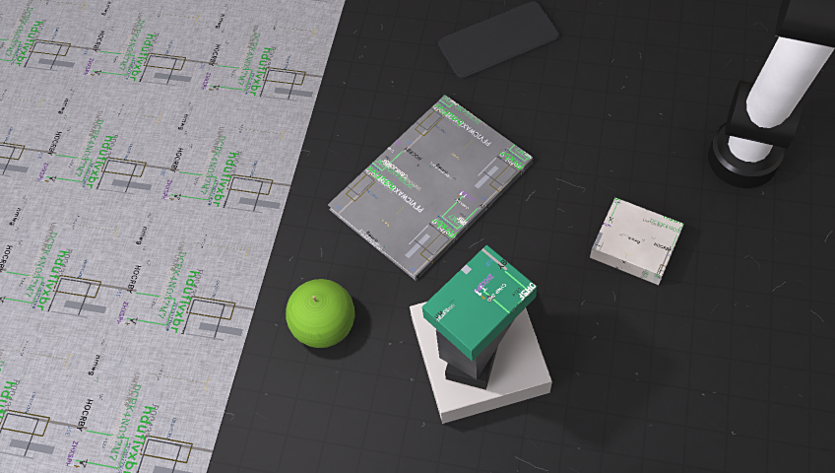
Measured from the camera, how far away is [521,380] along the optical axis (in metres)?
0.980

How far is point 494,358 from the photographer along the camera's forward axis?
99.1 centimetres

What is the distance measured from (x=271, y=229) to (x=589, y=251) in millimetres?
967

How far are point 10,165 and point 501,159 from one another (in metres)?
1.333

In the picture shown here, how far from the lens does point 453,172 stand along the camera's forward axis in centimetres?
113.3

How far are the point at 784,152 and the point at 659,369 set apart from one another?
1.002ft

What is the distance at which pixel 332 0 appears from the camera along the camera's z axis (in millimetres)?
2184

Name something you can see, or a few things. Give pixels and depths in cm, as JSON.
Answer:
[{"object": "box", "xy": [636, 240], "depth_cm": 106.0}]

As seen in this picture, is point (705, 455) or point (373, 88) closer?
point (705, 455)

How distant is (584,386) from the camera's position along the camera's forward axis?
1.013 meters

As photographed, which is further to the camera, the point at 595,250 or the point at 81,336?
the point at 81,336

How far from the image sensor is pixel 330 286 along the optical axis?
1018mm

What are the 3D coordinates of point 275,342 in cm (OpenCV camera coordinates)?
(-16.2, 12.0, 106.1)

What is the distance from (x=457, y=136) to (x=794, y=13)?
1.521 feet

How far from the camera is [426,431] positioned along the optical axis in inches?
39.46

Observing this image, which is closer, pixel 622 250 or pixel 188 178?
pixel 622 250

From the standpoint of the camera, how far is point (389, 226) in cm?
110.5

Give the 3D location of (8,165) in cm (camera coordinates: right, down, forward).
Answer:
(-89.1, -15.5, 203.0)
